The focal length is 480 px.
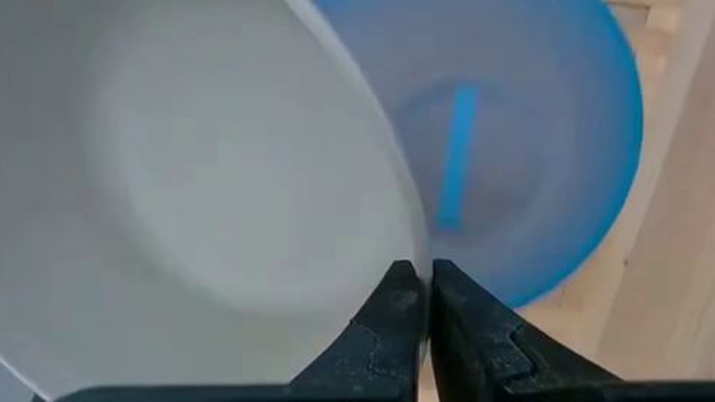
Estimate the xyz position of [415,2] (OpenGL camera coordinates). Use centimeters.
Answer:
(2.7, 9.1, -21.8)

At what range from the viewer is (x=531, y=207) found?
0.199m

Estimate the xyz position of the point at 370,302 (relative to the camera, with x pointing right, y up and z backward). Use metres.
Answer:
(0.002, -0.018, -0.083)

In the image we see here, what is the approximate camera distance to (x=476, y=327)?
0.237 feet

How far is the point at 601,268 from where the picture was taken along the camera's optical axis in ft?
1.283

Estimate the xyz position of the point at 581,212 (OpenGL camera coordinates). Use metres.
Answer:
(0.087, -0.004, -0.181)

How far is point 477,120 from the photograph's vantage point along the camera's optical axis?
223mm

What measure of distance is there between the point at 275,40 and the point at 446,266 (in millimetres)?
77

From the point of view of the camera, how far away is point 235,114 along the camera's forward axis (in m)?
0.150

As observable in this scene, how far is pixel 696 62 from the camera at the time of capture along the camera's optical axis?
0.384 metres

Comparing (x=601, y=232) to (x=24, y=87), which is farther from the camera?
(x=601, y=232)

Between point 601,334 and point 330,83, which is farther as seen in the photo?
point 601,334

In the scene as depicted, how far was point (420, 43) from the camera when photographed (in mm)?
224

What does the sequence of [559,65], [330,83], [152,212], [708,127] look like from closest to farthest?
1. [330,83]
2. [152,212]
3. [559,65]
4. [708,127]

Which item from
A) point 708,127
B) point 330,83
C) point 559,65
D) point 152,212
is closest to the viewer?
point 330,83

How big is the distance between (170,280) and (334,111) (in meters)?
0.091

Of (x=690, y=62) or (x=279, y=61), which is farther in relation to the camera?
(x=690, y=62)

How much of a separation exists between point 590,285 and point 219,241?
1.105 feet

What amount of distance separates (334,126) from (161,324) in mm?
95

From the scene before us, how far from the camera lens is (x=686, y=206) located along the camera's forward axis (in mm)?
374

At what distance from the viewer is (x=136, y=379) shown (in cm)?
16.1

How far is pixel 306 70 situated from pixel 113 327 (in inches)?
4.38

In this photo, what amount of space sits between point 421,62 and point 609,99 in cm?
8.7
